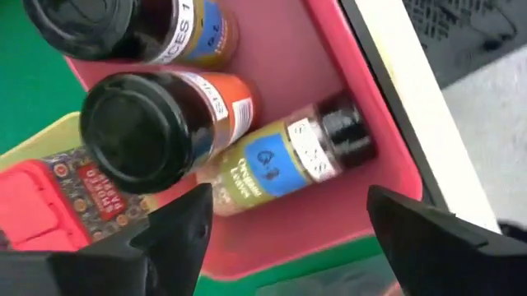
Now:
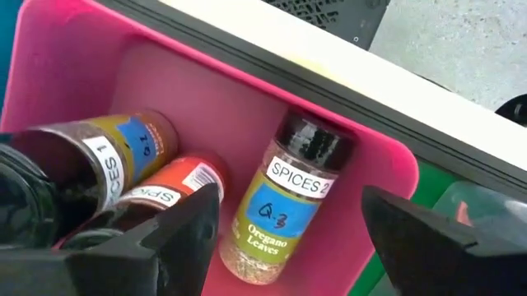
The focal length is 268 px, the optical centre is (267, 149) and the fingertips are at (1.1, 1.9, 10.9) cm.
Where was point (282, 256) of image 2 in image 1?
[247, 203]
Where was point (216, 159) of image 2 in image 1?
[258, 98]
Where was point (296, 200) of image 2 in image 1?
[295, 166]
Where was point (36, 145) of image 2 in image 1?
out of view
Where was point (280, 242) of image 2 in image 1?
[256, 190]
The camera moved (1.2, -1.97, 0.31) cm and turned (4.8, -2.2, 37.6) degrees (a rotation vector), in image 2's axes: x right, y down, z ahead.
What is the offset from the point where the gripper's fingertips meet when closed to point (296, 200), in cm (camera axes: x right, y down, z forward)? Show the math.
Match in image 1: (295, 166)
Lens distortion: small
Corrected for the turn = (295, 166) rotated by (-4.8, 2.2, -37.6) degrees = (317, 163)
Shift in y = 163 − 200 = -37 px
Pixels from centre = 163 − 149 = 14 px
Depth = (focal length × move down − pixels from centre × move ahead) ÷ shift = (268 × (-1.97) − 14 × 0.31) ÷ (-37) = (-527.96 − 4.34) ÷ (-37) = -532.3 ÷ (-37) = 14.4 cm
Right of the camera = (x − centre x) × depth ÷ focal length = (296 − 267) × 14.4 ÷ 268 = 1.6 cm
Down from the camera = (y − centre y) × depth ÷ focal length = (200 − 149) × 14.4 ÷ 268 = 2.7 cm
From the fingertips = (right, down, depth) − fingertips = (1.6, 2.7, 14.4) − (1.1, 1.9, 10.9) = (0.5, 0.8, 3.5) cm
Would closing now pinch that exact spot? no
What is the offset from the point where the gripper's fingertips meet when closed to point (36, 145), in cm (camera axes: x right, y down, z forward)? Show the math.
Match in image 1: out of view, so can't triangulate
Depth by eye ≈ 9.5 cm
Right of the camera = (x − centre x) × depth ÷ focal length = (36 − 267) × 9.5 ÷ 268 = -8.2 cm
Down from the camera = (y − centre y) × depth ÷ focal length = (145 − 149) × 9.5 ÷ 268 = -0.1 cm
From the fingertips = (right, down, depth) − fingertips = (-8.2, -0.1, 9.5) − (1.1, 1.9, 10.9) = (-9.3, -2.0, -1.4) cm
Would closing now pinch that exact spot? no
